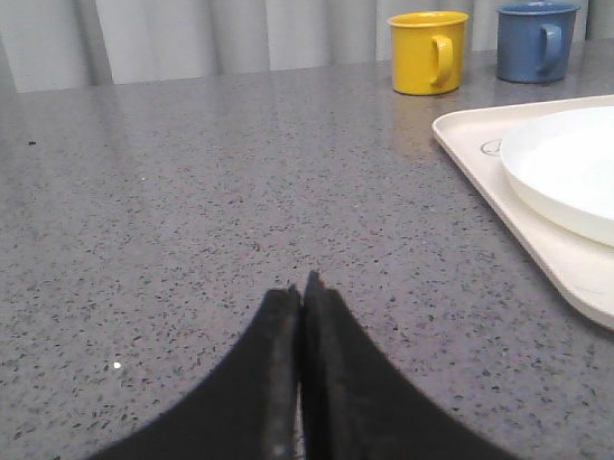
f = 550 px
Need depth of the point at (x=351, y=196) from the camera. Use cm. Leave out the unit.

34.3

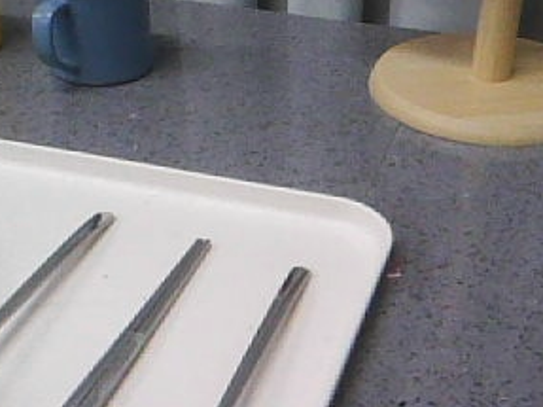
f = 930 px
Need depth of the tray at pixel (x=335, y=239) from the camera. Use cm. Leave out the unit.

44.6

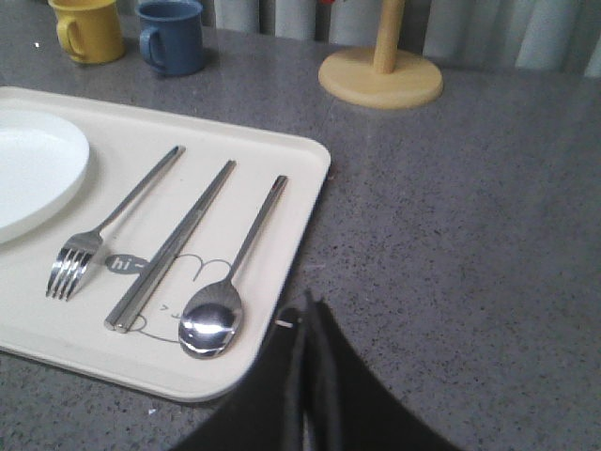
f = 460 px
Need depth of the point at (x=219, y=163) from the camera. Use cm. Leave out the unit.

42.1

